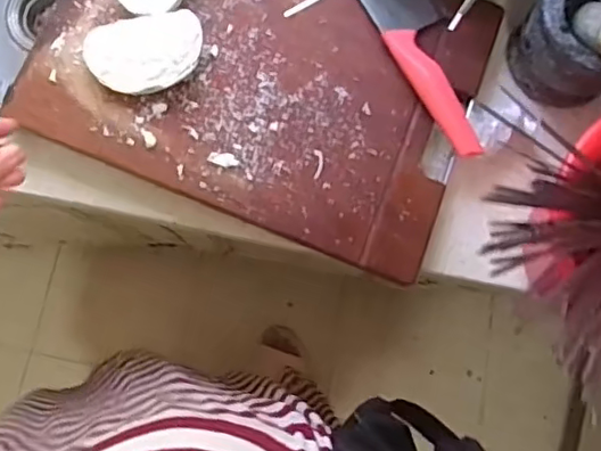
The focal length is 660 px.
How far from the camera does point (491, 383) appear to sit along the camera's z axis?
4.604ft

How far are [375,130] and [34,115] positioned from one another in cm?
30.5

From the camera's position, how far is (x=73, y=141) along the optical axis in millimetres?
566

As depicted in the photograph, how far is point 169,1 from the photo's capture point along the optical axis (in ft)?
1.89

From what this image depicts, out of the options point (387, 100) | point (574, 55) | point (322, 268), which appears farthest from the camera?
point (322, 268)

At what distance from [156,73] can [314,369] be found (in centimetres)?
97.5

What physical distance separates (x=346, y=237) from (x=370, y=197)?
0.04m

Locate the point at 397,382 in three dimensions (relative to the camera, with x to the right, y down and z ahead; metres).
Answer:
(0.191, 0.305, 1.414)

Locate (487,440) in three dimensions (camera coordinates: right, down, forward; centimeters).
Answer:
(36.1, 40.8, 140.9)

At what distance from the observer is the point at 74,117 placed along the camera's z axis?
56.7cm

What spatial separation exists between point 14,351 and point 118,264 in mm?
262

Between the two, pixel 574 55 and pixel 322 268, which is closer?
pixel 574 55

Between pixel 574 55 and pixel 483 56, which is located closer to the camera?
pixel 574 55

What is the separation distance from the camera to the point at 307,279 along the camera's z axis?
4.600 ft

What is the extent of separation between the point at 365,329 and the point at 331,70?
882 mm

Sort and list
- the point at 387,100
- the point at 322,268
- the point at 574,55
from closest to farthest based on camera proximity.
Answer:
1. the point at 574,55
2. the point at 387,100
3. the point at 322,268

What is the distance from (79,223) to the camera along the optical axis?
1267 mm

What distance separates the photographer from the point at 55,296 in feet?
4.31

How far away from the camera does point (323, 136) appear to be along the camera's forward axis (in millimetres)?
588

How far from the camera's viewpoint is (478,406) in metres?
1.41

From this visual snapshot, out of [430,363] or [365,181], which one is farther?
[430,363]

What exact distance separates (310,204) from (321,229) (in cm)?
2.4

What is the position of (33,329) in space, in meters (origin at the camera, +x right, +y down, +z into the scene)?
(-0.533, 0.202, 1.311)
